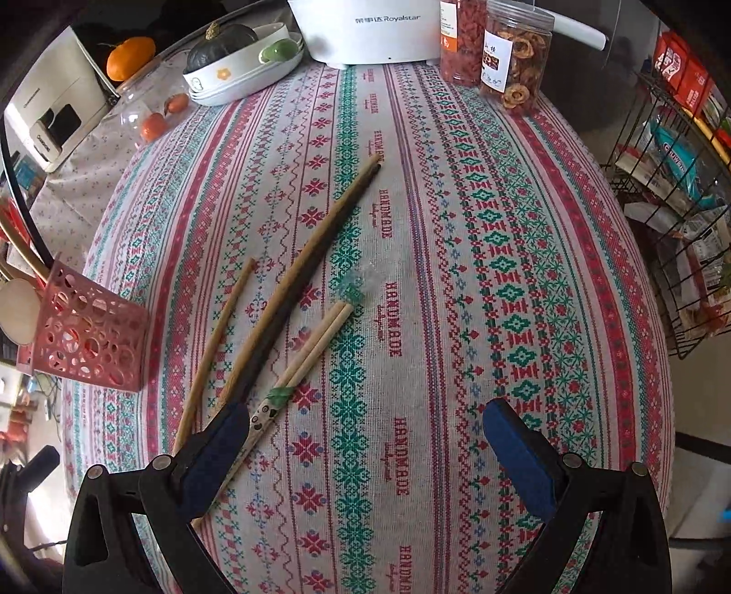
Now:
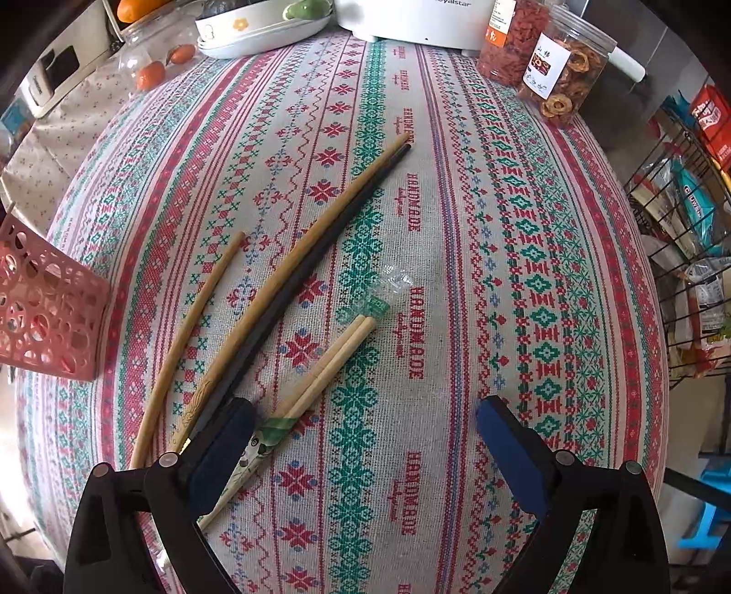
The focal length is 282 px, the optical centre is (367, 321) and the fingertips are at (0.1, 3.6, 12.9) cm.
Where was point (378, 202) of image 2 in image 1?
[357, 219]
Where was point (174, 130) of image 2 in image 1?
[185, 178]
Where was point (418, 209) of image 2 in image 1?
[389, 218]
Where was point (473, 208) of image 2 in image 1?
[437, 209]
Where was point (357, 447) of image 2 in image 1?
[352, 417]
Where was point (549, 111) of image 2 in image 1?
[509, 103]
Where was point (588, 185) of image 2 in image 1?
[554, 165]
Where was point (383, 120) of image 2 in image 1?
[357, 146]
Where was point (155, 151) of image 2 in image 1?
[171, 198]
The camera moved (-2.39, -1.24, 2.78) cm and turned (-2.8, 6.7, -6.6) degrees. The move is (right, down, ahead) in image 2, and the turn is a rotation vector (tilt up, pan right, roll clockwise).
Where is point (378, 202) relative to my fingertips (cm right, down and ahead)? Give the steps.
In image 1: (357, 219)
Lens distortion: small
Corrected for the turn = (357, 219) rotated by (2.8, -6.7, 6.6) degrees = (336, 200)
Disparity in x = 336 − 378 = -42 px
Pixels from centre = 336 − 367 = -31 px
Depth = (focal length × move right − pixels from centre × move ahead) / disparity = (282 × (-2.39) − (-31) × 2.78) / (-42) = (-673.98 − (-86.18)) / (-42) = -587.8 / (-42) = 14.0 cm
Right of the camera ≈ 0.6 cm
Down from the camera ≈ -6.3 cm
From the fingertips = (right, down, depth) − fingertips = (0.6, -6.3, 14.0) − (0.1, 3.6, 12.9) = (0.5, -9.9, 1.1) cm
If I closed now, would that point be between the fingertips? no
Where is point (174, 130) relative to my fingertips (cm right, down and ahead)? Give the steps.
In image 1: (185, 178)
Lens distortion: too large to triangulate
Depth ≈ 15.6 cm
Right of the camera ≈ -16.5 cm
Down from the camera ≈ -16.3 cm
From the fingertips = (right, down, depth) − fingertips = (-16.5, -16.3, 15.6) − (0.1, 3.6, 12.9) = (-16.6, -19.9, 2.7) cm
If I closed now, would that point be between the fingertips? no
